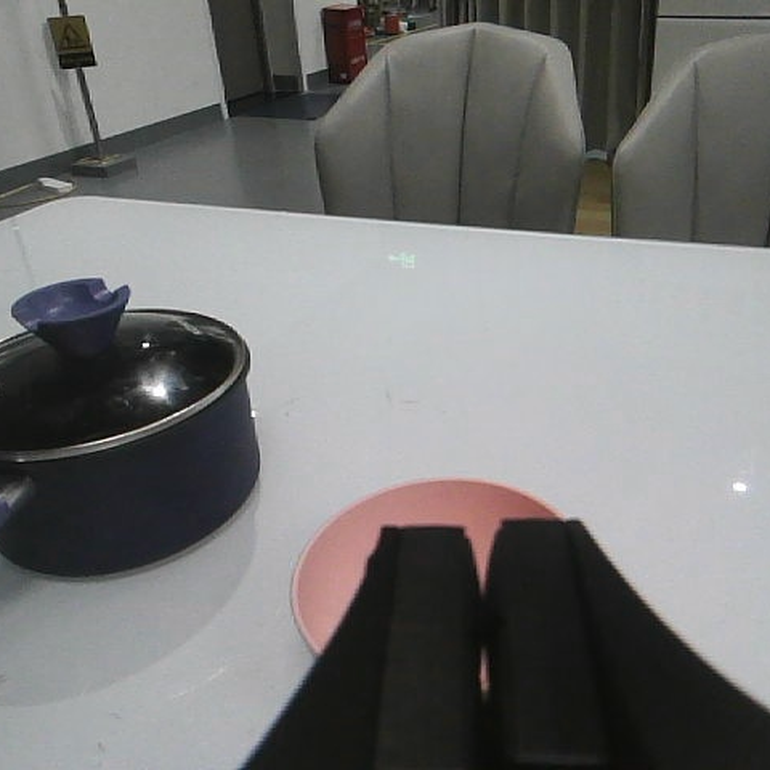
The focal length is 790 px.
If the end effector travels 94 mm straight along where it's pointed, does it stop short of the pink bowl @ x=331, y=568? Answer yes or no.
yes
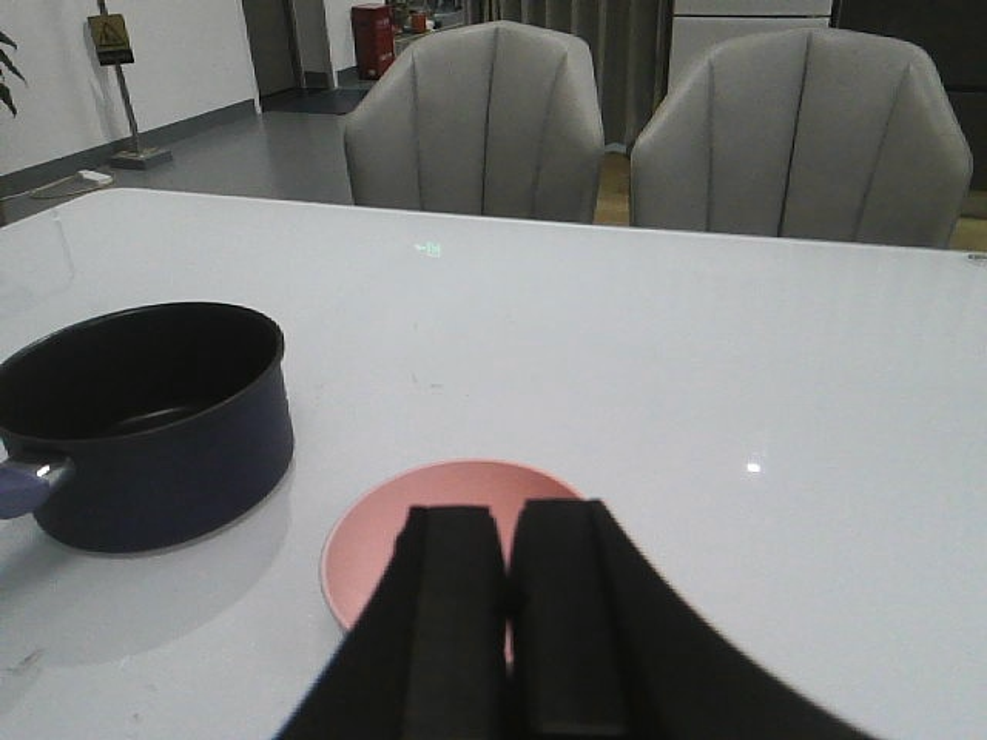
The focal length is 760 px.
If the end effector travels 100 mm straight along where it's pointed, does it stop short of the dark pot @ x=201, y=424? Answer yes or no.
yes
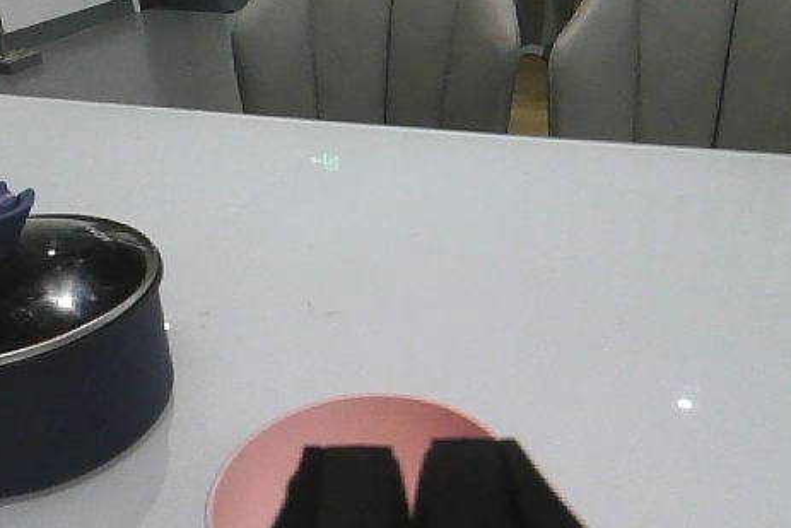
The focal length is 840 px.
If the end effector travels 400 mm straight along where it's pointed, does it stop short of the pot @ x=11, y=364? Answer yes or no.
no
